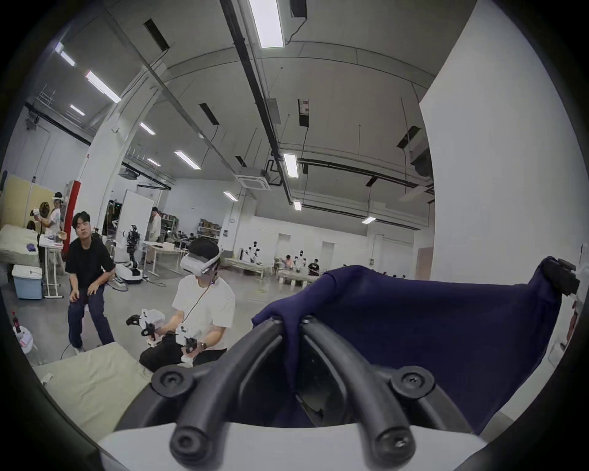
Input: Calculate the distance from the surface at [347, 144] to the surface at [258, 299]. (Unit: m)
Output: Somewhere around 5.672 m.
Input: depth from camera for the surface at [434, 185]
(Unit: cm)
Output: Its depth is about 108.4 cm.
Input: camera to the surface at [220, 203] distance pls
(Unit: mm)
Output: Its depth is about 9389 mm.
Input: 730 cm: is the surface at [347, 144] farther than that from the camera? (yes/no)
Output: no
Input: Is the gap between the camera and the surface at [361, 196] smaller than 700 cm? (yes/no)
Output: no
